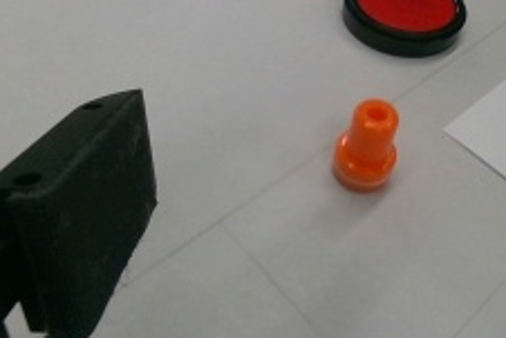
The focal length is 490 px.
Question: Should the camera pan right to bring the orange knob at 366,153 to the centre of the shot?
[A] yes
[B] no
Answer: A

Question: As a diptych made by cutting this image in two, which panel shows the black-rimmed red disc at 404,7, left or right?
[A] right
[B] left
Answer: A

